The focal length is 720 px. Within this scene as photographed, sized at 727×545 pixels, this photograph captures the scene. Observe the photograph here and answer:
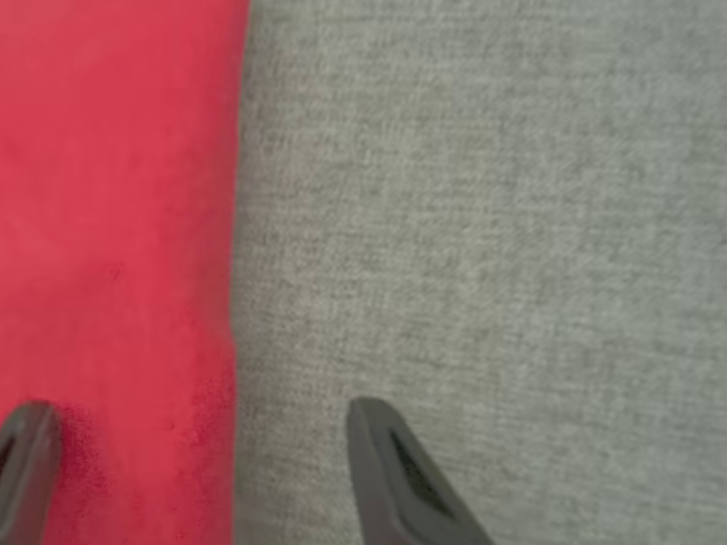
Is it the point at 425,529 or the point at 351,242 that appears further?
the point at 351,242

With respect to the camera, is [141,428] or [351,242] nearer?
[141,428]

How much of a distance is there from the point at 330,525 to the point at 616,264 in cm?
6.0

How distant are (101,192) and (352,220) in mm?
44

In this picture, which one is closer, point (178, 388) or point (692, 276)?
point (178, 388)

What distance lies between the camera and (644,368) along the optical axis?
0.121 metres

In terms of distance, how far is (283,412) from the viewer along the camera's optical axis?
0.123 metres

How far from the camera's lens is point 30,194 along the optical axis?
0.363 ft

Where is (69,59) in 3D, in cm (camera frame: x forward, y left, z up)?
(11.7, 4.8, 3.6)

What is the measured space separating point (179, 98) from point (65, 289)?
0.116 feet

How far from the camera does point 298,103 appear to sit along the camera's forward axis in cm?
14.0

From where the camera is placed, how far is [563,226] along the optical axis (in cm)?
12.8

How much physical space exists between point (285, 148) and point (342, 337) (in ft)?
0.122

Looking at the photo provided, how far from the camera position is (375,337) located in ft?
0.411

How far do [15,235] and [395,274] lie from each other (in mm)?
63

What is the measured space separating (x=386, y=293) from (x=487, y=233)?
1.9cm

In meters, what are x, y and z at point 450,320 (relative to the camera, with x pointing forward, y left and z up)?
(0.125, -0.014, -0.008)

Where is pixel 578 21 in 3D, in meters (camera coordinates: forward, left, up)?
(0.140, -0.034, 0.042)

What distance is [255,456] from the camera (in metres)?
0.121

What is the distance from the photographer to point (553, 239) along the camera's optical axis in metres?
0.128

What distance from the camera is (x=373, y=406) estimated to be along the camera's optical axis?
106 millimetres
